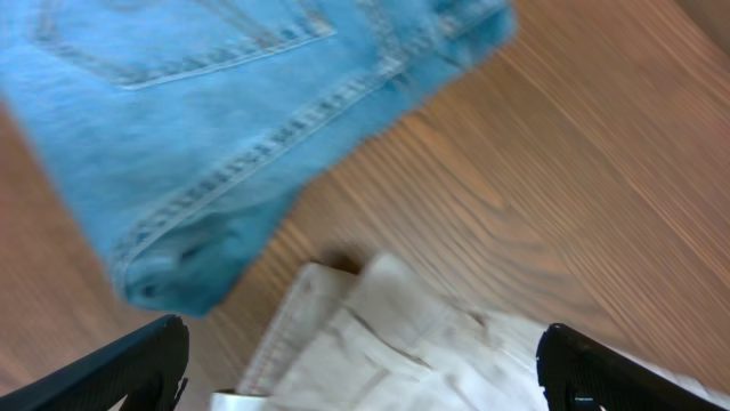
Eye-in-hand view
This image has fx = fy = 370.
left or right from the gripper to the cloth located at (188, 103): Left.
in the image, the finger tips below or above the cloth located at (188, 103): Below.
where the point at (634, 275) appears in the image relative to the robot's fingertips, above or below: Above.
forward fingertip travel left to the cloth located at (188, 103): 5.0 in.
